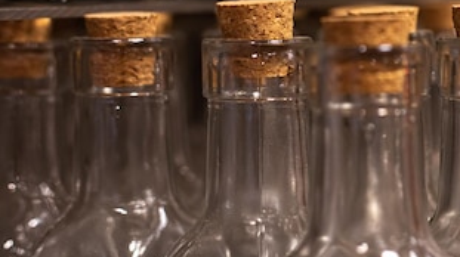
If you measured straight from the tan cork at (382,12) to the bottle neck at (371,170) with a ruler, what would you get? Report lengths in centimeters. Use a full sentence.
Taking depth into account, the tan cork at (382,12) and the bottle neck at (371,170) are 4.4 cm apart.

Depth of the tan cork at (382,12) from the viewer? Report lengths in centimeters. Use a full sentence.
The scene depth at the tan cork at (382,12) is 56.8 cm.

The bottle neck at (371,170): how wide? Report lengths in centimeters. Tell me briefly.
Edge to edge, the bottle neck at (371,170) spans 2.3 cm.

